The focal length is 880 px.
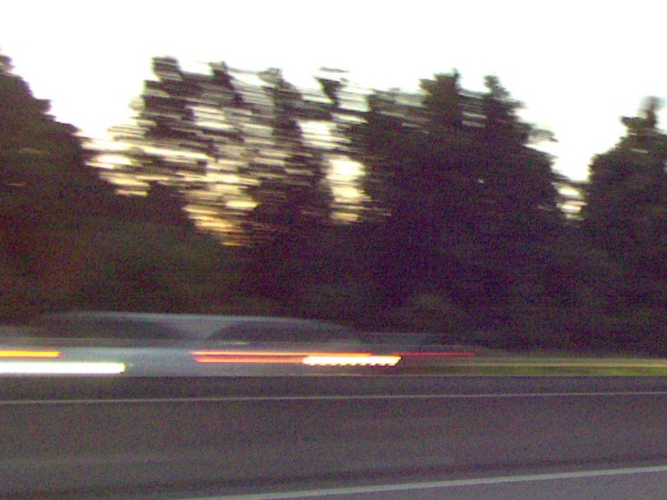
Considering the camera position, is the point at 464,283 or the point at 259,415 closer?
the point at 259,415

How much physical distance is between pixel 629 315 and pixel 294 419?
37.1 meters

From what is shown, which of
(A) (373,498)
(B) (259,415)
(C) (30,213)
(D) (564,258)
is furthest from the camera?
(D) (564,258)

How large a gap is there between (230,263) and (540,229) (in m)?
15.8

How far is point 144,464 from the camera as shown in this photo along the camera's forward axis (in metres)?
8.72

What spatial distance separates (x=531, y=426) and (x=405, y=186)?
1151 inches

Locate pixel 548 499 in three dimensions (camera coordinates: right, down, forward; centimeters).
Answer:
(198, 221, 785)

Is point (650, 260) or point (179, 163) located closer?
point (179, 163)

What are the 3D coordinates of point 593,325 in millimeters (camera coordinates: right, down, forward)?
(12129, 3295, 39959)

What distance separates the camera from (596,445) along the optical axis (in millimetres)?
10420

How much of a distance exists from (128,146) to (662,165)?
84.3 feet

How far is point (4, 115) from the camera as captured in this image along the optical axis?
33.7 metres

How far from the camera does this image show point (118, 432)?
8723mm

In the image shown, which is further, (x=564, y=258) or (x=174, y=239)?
(x=564, y=258)

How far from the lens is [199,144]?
3955cm

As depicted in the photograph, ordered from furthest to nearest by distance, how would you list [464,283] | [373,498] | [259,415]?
[464,283], [259,415], [373,498]

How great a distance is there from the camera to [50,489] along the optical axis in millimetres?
8316

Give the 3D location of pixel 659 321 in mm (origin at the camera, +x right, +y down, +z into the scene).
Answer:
(16336, 3363, 42457)

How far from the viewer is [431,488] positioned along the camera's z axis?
8617 mm

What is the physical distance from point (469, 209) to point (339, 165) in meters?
6.44

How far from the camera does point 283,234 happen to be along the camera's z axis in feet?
133

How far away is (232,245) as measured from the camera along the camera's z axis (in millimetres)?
36878

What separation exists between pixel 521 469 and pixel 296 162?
31.1 meters
